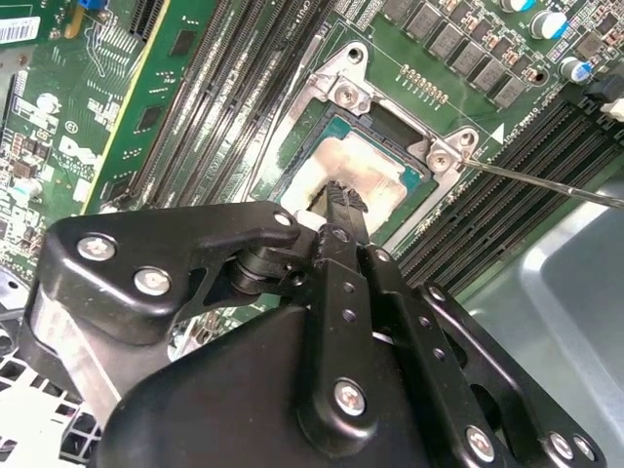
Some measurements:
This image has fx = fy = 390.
**Roughly how much farther back than the spot at (102, 328) is the thin metal lever rod at (545, 183)?**
5.1 centimetres

**Which sits further from the lens, the spot at (604, 248) or the spot at (248, 213)?**
the spot at (604, 248)

**does the spot at (393, 33) sit further than 6 centimetres away from the lens
Reply YES or NO.**
YES

**The spot at (572, 61) is how far from the camera?**
13.6 centimetres

**Tell me the distance from the viewpoint to the spot at (621, 352).**
13.1 centimetres

**Can you tell how far the spot at (489, 39) is from the camera?**
13.5 centimetres

**What is the distance between the spot at (604, 248) and the spot at (102, 328), measured point to point?**
18.0 centimetres

